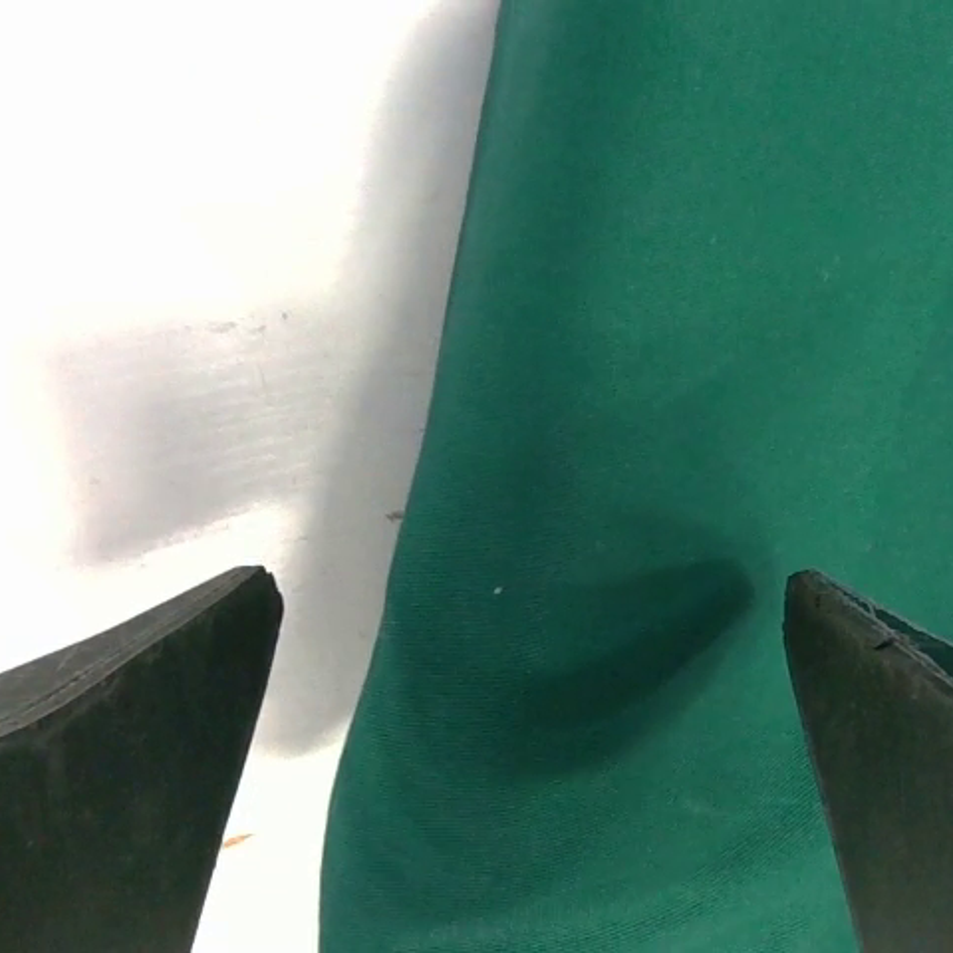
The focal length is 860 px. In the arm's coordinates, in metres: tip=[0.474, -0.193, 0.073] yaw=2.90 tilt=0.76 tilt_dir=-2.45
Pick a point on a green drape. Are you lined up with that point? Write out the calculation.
Green drape: pixel (928, 312)
Where the gripper would land if lowered vertically: (444, 519)
Offset right in the image ~ 0.124 m
Offset up in the image ~ 0.039 m
Image right, in the arm's axes = (cos(yaw), sin(yaw)) = (cos(2.90), sin(2.90)) = (-0.971, 0.239)
Image up, in the arm's axes = (-sin(yaw), cos(yaw)) = (-0.239, -0.971)
Move = offset right * image right + offset up * image up = 0.124 * (-0.971, 0.239) + 0.039 * (-0.239, -0.971) = (-0.130, -0.008) m
Target = tip + move = (0.474, -0.193) + (-0.130, -0.008) = (0.344, -0.201) m
Distance to move = sqrt((-0.130)**2 + (-0.008)**2) = 0.130 m
Lined up (within 0.02 m)? 0.130 >= 0.02, so no
